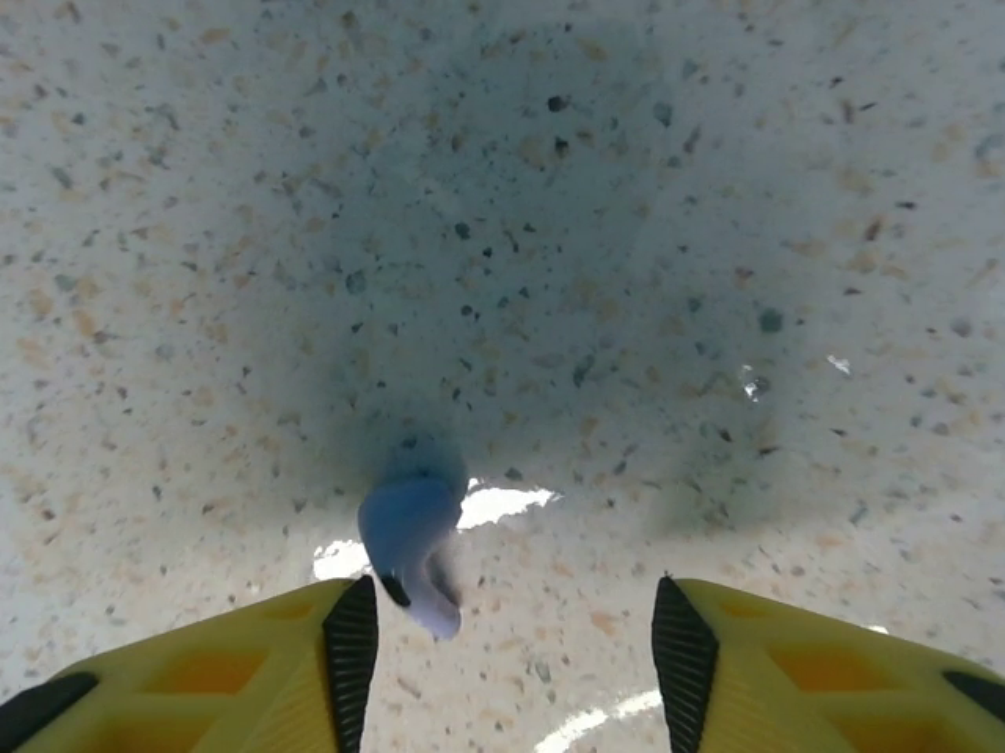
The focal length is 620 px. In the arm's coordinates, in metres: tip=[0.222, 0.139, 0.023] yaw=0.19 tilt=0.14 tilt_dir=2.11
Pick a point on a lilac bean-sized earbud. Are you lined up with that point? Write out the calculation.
Lilac bean-sized earbud: pixel (410, 518)
Going straight down, the gripper lands at: (517, 554)
Error right in the picture ≈ -0.016 m
Error up in the picture ≈ 0.011 m
Picture right, in the arm's axes = (cos(yaw), sin(yaw)) = (cos(0.19), sin(0.19)) = (0.982, 0.189)
Picture up, in the arm's axes = (-sin(yaw), cos(yaw)) = (-0.189, 0.982)
Move = error right × picture right + error up × picture up = -0.016 × (0.982, 0.189) + 0.011 × (-0.189, 0.982) = (-0.018, 0.008) m
New position = tip + move = (0.222, 0.139) + (-0.018, 0.008) = (0.204, 0.147) m
Distance to move = √((-0.018)² + 0.008²) = 0.01970 m
Lined up (within 0.02 m)? 0.01970 < 0.02, so yes
